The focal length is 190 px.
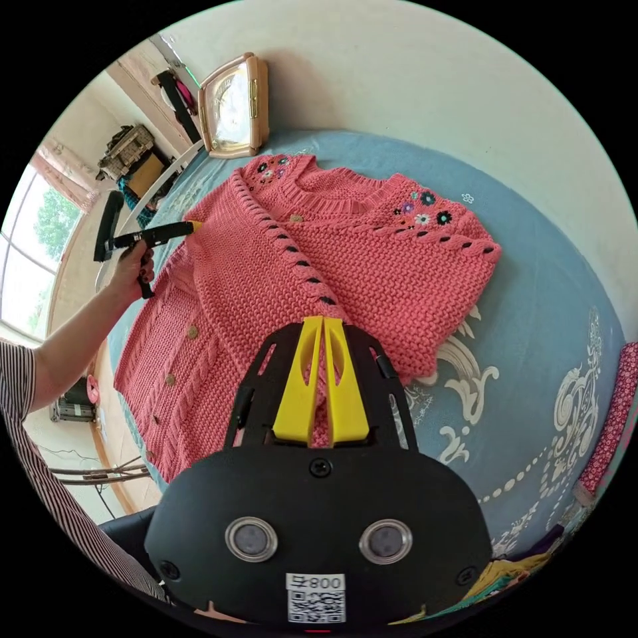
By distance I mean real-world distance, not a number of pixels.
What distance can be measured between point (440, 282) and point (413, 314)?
4.7 cm

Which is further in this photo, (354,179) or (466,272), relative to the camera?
(354,179)

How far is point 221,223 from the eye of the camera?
0.272 m

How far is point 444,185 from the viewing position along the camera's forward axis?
20.9cm

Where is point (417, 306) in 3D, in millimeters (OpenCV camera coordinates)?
(90, -17, 160)

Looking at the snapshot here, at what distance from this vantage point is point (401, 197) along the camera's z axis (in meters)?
0.211

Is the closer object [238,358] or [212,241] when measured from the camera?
[238,358]

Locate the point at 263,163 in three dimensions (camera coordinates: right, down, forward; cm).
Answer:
(-12.2, -33.8, 29.5)

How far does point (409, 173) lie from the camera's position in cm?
23.0

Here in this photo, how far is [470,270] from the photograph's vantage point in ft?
0.510

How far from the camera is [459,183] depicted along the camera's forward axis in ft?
0.662

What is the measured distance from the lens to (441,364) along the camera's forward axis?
172mm

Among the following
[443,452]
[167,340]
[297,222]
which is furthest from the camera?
[167,340]

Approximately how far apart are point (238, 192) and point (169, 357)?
0.331 meters

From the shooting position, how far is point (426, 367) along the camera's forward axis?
0.143 metres

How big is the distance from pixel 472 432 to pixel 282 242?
30.7cm

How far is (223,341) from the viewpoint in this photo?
19.8cm

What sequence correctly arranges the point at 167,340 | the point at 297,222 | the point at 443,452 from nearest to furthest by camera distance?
the point at 443,452
the point at 297,222
the point at 167,340

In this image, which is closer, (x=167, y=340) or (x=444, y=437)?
(x=444, y=437)

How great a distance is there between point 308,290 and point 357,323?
0.058 metres

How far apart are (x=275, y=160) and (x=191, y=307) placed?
1.104 feet

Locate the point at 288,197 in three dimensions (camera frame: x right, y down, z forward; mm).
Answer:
(-55, -208, 261)
